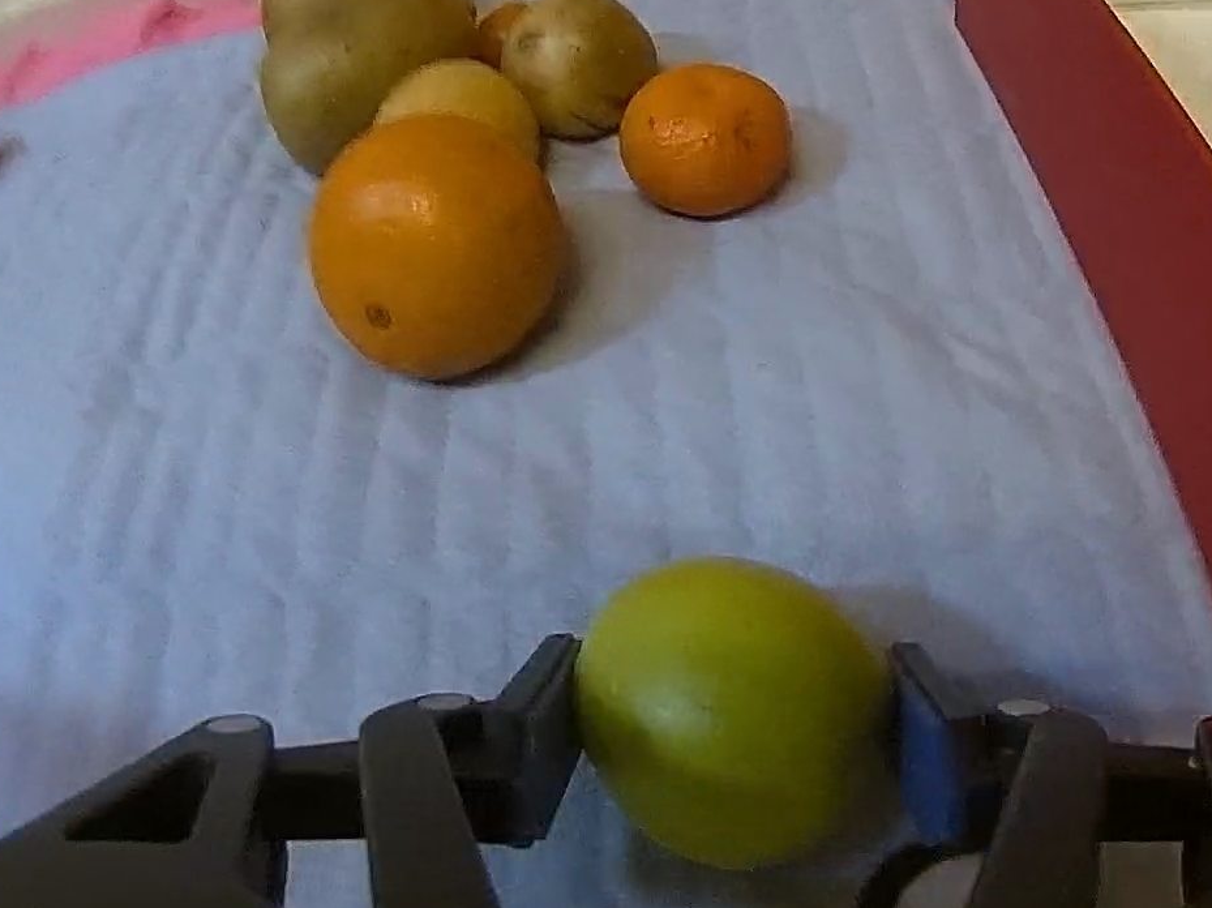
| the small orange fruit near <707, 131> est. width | 4.1 cm |
